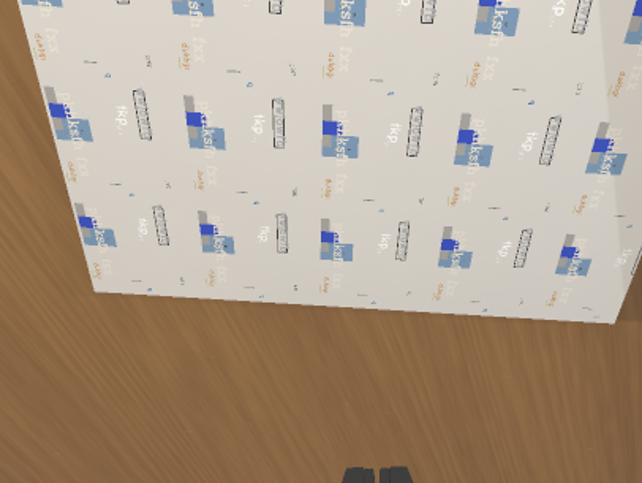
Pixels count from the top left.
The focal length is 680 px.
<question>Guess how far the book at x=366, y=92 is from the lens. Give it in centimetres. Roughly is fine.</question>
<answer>25 cm</answer>
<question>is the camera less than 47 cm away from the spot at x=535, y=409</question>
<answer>Yep</answer>
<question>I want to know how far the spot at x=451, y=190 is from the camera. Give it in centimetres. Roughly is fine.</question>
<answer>27 cm</answer>
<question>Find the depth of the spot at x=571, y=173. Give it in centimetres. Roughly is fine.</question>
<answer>26 cm</answer>
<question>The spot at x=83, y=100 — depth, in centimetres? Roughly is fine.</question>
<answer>26 cm</answer>
